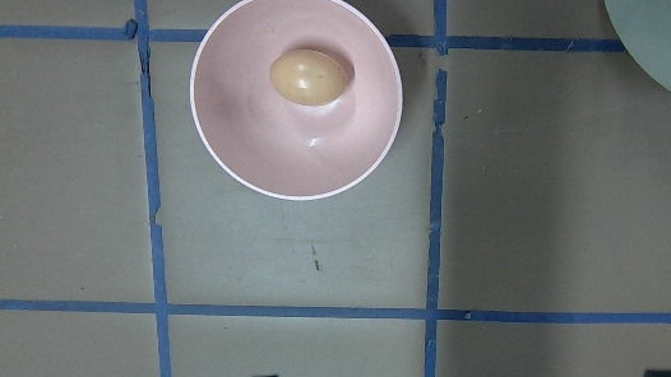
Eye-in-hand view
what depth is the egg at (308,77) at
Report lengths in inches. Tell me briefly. From the lens, the egg at (308,77) is about 17.6 in away.
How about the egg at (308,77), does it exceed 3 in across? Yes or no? no
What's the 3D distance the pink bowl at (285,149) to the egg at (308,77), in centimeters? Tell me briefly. The pink bowl at (285,149) and the egg at (308,77) sit about 6.7 cm from each other.
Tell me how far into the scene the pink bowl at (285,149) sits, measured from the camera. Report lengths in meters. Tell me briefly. The camera sees the pink bowl at (285,149) at a depth of 0.479 m.
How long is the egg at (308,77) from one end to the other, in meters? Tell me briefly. Judging from the image, the egg at (308,77) is about 0.060 m long.
